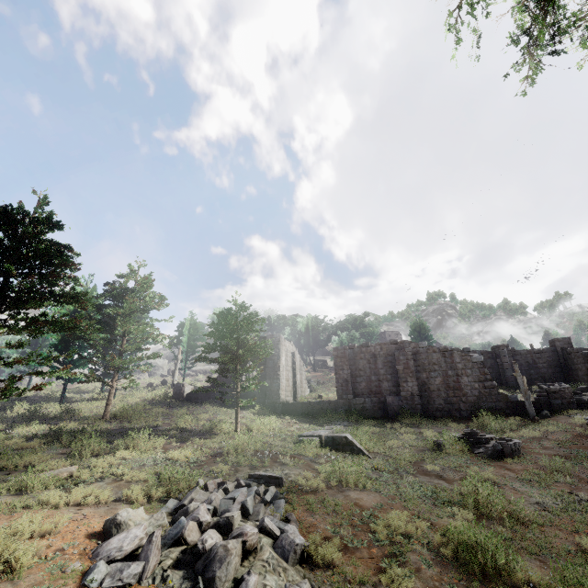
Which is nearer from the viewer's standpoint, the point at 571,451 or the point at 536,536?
the point at 536,536

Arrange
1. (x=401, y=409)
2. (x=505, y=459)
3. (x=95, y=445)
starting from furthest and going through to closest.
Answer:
(x=401, y=409) > (x=505, y=459) > (x=95, y=445)

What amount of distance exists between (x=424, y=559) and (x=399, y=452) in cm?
897

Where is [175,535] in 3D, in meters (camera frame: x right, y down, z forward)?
(-2.28, 4.67, 5.69)

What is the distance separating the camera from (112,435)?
15.3m

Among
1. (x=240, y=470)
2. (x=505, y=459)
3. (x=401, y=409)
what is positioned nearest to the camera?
(x=240, y=470)

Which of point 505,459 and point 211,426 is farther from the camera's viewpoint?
point 211,426

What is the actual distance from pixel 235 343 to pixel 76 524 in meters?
10.5

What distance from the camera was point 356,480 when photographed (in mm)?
9703

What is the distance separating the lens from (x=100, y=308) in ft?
68.8

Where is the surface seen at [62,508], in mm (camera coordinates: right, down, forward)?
(-5621, 5219, 7152)

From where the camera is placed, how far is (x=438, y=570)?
586cm

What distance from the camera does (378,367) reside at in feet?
79.2

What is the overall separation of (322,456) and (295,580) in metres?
7.85

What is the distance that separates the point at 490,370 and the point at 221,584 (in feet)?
106

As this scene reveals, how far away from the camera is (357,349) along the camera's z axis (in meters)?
25.2

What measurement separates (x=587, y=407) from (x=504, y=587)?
20367 millimetres

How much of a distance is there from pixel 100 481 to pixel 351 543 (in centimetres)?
785

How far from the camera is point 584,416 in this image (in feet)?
56.3

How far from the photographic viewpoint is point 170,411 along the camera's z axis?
21.6 meters

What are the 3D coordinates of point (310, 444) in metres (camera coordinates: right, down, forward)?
(0.75, 6.66, 13.04)

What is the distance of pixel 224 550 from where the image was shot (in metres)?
4.91

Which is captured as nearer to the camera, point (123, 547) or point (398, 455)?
point (123, 547)
